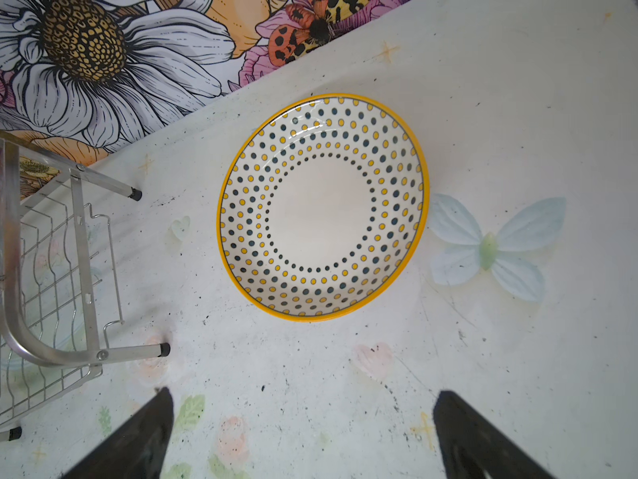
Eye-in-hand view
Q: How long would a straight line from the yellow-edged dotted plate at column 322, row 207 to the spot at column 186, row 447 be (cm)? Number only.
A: 29.4
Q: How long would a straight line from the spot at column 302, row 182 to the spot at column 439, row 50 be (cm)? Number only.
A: 20.2
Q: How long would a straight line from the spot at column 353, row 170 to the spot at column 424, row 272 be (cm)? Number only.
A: 11.4
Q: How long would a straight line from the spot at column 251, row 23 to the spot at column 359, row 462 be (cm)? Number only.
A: 46.1
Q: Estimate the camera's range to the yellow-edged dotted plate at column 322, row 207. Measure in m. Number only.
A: 0.275
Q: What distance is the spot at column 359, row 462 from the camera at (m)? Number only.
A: 0.236
